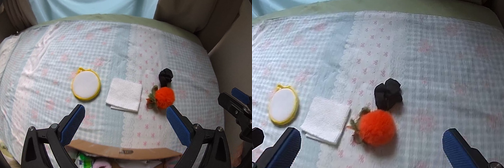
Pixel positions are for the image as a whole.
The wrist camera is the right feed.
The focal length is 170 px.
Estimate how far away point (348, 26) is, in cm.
53.1
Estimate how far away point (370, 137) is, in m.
0.309
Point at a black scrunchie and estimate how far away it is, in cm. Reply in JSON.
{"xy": [388, 97], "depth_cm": 35.8}
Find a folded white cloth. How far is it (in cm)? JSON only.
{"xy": [326, 120], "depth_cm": 38.1}
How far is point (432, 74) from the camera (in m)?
0.397
